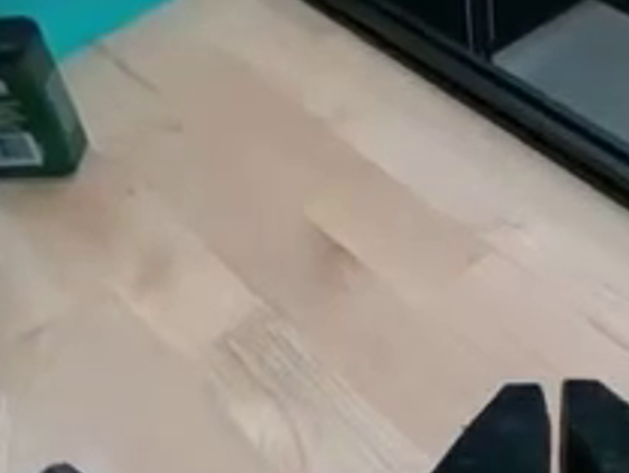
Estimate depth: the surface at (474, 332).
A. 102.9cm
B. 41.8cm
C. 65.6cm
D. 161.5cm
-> B. 41.8cm
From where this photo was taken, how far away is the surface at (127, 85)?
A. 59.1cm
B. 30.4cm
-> A. 59.1cm
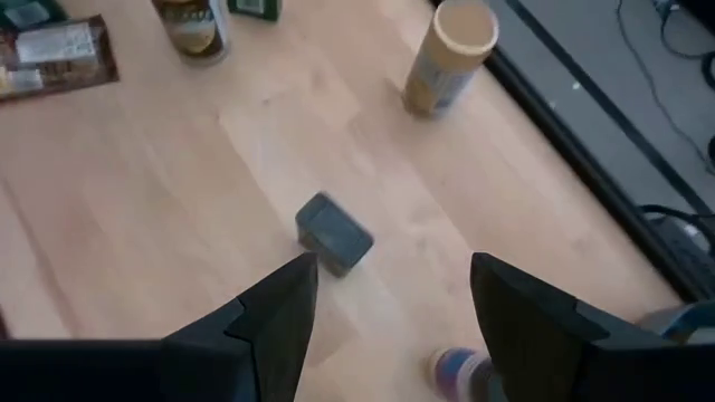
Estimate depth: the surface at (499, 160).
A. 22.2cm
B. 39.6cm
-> B. 39.6cm
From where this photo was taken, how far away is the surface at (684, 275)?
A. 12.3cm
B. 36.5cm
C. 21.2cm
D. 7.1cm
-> B. 36.5cm
